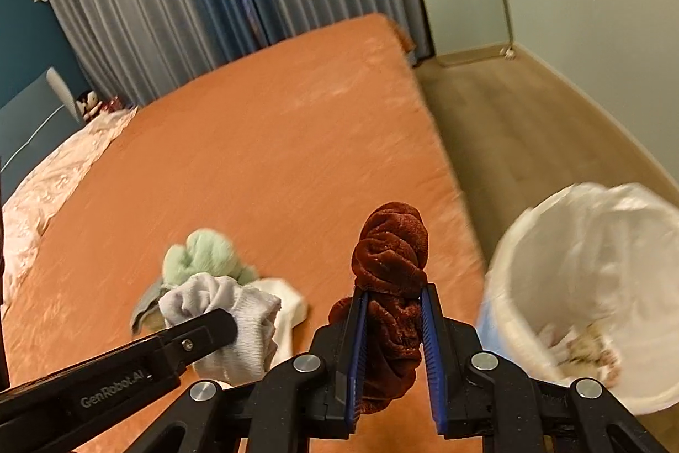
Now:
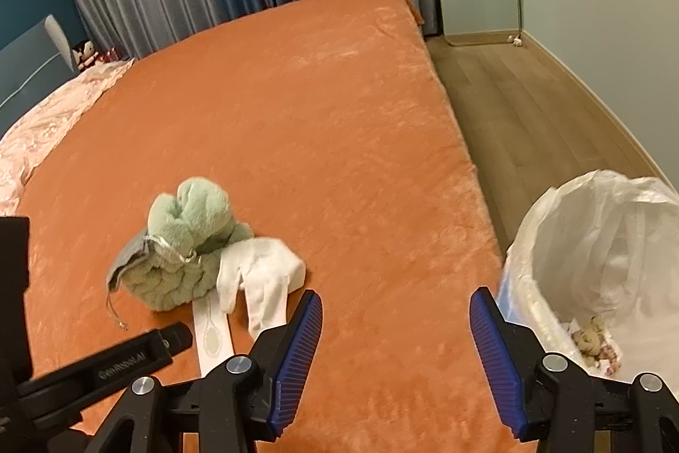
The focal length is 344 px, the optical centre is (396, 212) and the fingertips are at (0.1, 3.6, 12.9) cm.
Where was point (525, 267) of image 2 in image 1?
[500, 288]
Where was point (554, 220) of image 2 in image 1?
[532, 239]
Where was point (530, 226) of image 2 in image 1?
[505, 249]
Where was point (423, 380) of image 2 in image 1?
[414, 397]
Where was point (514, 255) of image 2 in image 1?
[492, 277]
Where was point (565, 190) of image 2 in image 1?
[541, 208]
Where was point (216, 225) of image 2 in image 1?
[223, 271]
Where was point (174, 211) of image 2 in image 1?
[185, 261]
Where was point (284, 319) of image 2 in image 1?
[290, 350]
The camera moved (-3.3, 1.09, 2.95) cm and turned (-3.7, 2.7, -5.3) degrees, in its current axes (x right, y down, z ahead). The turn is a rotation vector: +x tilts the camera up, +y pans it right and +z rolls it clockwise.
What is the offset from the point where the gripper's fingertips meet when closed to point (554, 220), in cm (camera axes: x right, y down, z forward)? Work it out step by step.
In image 1: (532, 239)
Lens distortion: too large to triangulate
Depth by eye ≈ 32.0 cm
Right of the camera ≈ 15.9 cm
Down from the camera ≈ 0.8 cm
From the fingertips = (right, down, depth) - fingertips = (15.9, 0.8, 32.0) - (0.1, 3.6, 12.9) = (15.8, -2.8, 19.1) cm
Between the fingers? no
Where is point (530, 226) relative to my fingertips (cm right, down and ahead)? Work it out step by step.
In image 1: (505, 249)
Lens distortion: small
Corrected for the turn = (505, 249) rotated by (3.7, -2.7, 5.3) degrees = (484, 235)
Shift in x = 484 - 530 = -46 px
Pixels from centre = 484 - 396 = 88 px
Depth = (focal length * move right - pixels from centre * move ahead) / shift = (344 * (-3.3) - 88 * 2.95) / (-46) = (-1135.2 - 259.6) / (-46) = -1394.8 / (-46) = 30.3 cm
Right of the camera ≈ 12.5 cm
Down from the camera ≈ 1.3 cm
From the fingertips = (right, down, depth) - fingertips = (12.5, 1.3, 30.3) - (0.1, 3.6, 12.9) = (12.4, -2.3, 17.4) cm
Between the fingers? no
